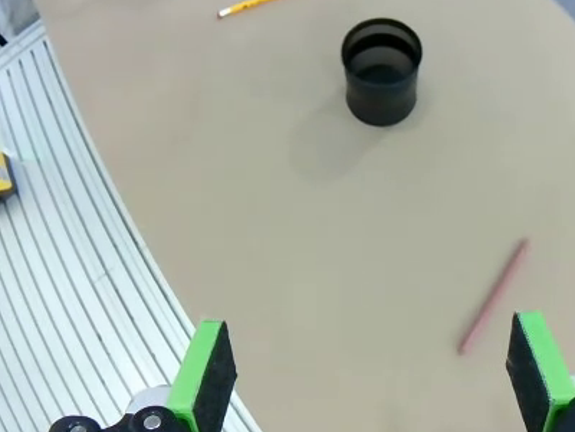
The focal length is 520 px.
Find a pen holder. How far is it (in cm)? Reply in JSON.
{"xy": [383, 52], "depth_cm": 57.2}
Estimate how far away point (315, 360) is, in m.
0.519
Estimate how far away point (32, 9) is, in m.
1.758
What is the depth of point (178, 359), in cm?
65.5
